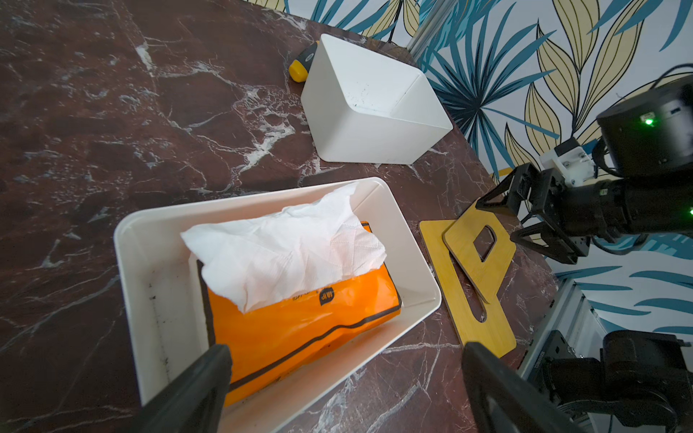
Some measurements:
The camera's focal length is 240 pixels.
left or right from the gripper to the box located at [376, 116] = right
the tissue paper located at [270, 257] lateral side relative to the gripper = left
the tissue paper located at [270, 257] forward offset from the gripper tips along the gripper's axis (millimeters) = 70
the box located at [376, 116] vertical offset from gripper line, tool frame (millimeters; use signs: + is up) = 55
